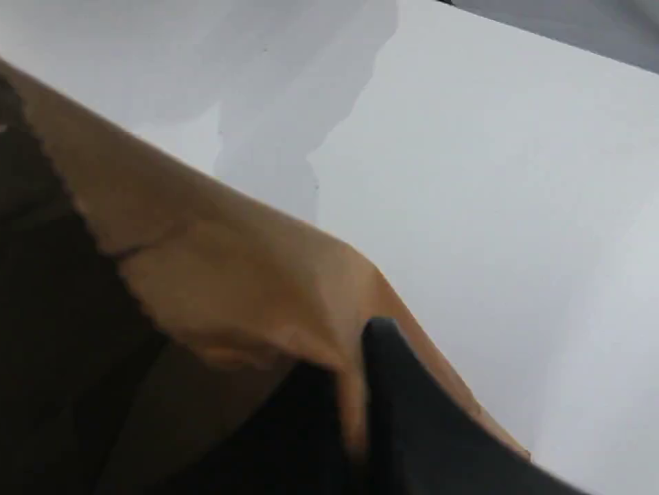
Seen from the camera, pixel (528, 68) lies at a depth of 15.8 in.
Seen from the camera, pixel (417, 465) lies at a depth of 2.6 in.
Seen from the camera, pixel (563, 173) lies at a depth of 13.9 in.
